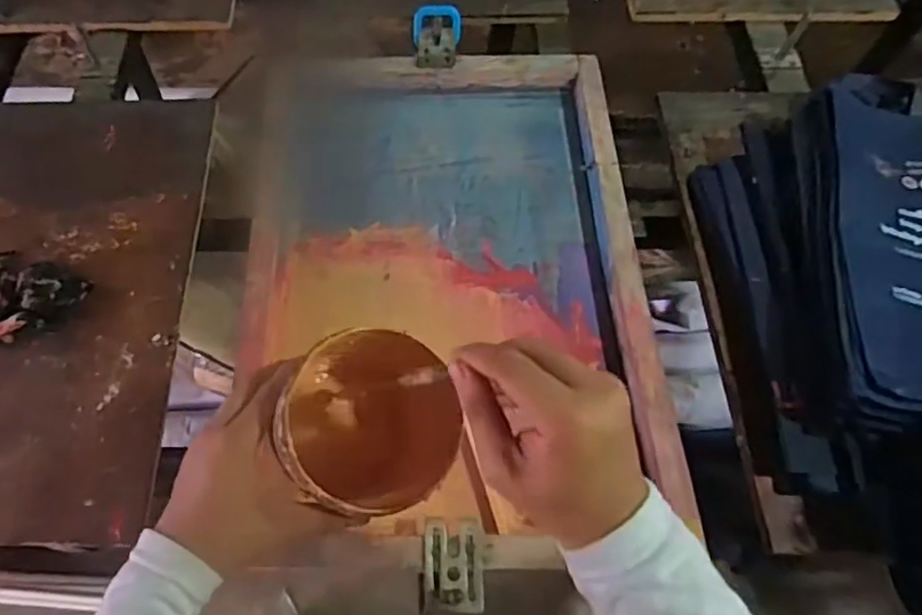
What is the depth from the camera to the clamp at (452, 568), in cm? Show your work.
Edges: (452, 523), (452, 614)
Physical size parallel to the image plane ≈ 8.3 cm
Apparent size = 614 - 523 = 91 px
Focal length ≈ 640 px
Distance from the camera = focal length * physical size / apparent size = 640 * 8.3 / 91 = 58.4 cm
